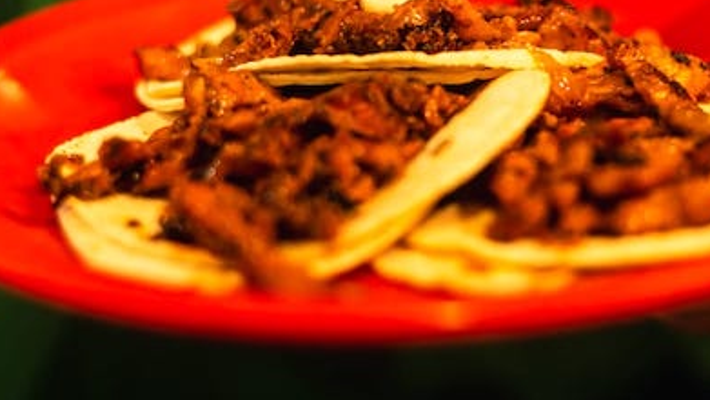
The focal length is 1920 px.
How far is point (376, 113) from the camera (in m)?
0.424
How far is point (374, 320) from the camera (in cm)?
35.2
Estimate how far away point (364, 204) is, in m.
0.411
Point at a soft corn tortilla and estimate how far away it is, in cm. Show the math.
Location: (356, 239)
Edge pixels: (73, 250), (542, 108)
Size in the image = √((542 - 73)² + (250 - 108)²) = 490 px
Physical size ≈ 10.4 cm
Depth = focal length × physical size / size in the image = 1920 × 10.4 / 490 = 40.8 cm
